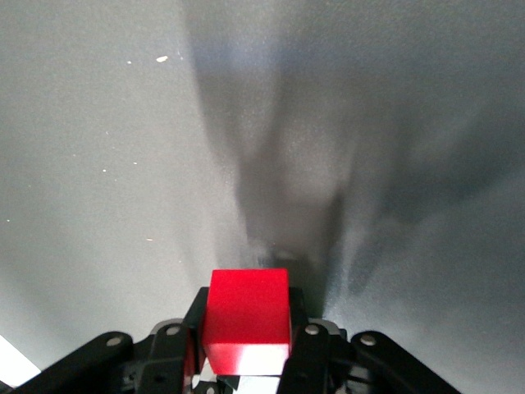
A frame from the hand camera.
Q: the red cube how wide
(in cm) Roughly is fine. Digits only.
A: 3
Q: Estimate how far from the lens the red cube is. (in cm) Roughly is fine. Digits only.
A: 12
